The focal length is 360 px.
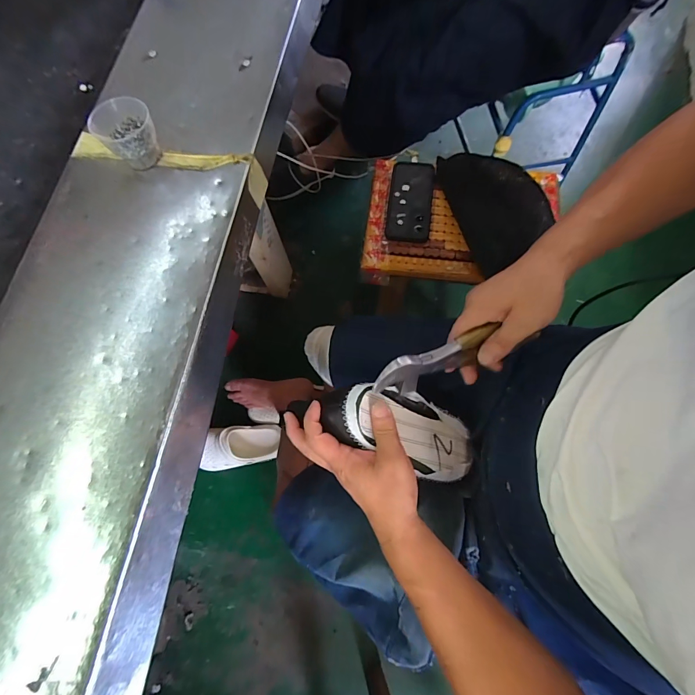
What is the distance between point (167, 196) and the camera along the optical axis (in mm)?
424

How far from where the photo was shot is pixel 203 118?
1.506ft

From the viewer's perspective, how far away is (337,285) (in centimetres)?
119.8

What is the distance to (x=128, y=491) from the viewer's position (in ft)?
1.109

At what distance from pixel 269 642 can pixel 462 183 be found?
1.163m

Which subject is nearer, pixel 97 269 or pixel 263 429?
pixel 97 269

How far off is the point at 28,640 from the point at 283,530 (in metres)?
0.293

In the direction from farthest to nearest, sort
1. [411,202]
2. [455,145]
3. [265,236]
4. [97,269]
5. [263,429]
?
[455,145], [263,429], [265,236], [411,202], [97,269]

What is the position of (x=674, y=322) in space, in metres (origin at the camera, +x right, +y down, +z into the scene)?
(0.254, -0.019, 0.282)

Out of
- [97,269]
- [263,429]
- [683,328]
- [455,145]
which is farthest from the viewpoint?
[455,145]

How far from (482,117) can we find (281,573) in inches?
60.95

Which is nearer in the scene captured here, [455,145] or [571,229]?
[571,229]

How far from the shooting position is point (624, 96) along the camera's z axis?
61.54 inches

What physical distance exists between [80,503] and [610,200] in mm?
556

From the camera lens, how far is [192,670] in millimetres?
898

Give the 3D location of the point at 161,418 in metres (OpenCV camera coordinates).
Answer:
(-0.181, 0.069, 0.353)

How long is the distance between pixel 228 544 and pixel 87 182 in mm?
896

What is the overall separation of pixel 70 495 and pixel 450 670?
36.8cm

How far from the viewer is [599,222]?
321 mm

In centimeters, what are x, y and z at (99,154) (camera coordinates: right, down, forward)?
(-29.9, -23.3, 43.6)

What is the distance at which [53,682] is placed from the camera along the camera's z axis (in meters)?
0.303

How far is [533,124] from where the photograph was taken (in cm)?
135.3

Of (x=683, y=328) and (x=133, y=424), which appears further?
(x=133, y=424)
